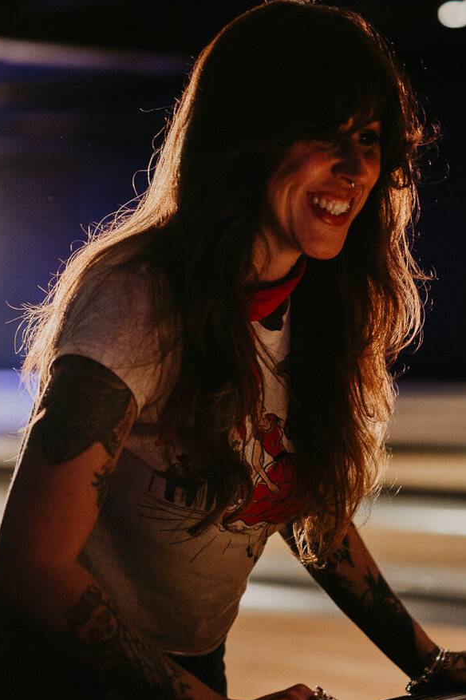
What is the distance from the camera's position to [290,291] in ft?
5.74

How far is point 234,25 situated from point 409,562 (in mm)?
5463

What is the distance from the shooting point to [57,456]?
140 centimetres

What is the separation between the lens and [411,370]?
18.5 m

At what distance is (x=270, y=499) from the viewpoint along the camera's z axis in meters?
1.70

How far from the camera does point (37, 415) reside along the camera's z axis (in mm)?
1469

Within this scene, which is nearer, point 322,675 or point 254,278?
point 254,278

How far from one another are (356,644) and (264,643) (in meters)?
0.33

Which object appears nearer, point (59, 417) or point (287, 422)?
point (59, 417)

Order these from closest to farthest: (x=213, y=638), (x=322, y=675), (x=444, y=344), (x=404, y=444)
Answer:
(x=213, y=638) < (x=322, y=675) < (x=404, y=444) < (x=444, y=344)

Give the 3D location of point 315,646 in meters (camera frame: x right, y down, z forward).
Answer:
(0.30, 1.06, 5.09)

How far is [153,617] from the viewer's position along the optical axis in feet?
5.47

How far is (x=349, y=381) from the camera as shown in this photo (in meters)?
1.81

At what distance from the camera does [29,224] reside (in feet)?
59.3

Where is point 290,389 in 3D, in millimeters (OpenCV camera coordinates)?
(71, 49, 1783)

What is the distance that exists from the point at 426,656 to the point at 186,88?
81cm

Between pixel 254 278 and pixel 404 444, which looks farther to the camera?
pixel 404 444

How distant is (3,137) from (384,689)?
1221 cm

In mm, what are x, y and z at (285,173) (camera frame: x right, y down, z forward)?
(59, -197, 1611)

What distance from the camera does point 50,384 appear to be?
1457mm

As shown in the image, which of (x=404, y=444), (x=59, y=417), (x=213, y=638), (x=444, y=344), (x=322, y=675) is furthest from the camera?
(x=444, y=344)

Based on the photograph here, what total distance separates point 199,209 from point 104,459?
0.33 m

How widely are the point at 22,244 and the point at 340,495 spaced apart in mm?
15696
